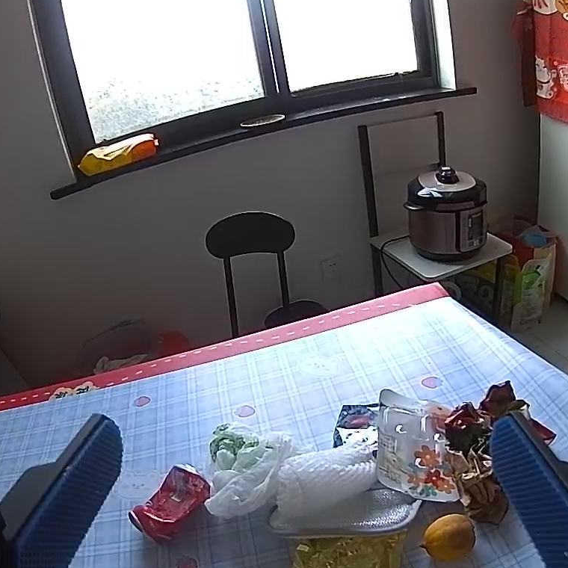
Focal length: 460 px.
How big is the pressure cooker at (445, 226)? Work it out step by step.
Real span: about 31.9 cm
Opposite edges: (445, 165), (445, 261)
Apparent span = 261 - 165 = 96 px
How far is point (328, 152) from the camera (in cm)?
155.3
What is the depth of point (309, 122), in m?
1.466
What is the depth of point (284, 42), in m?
1.464
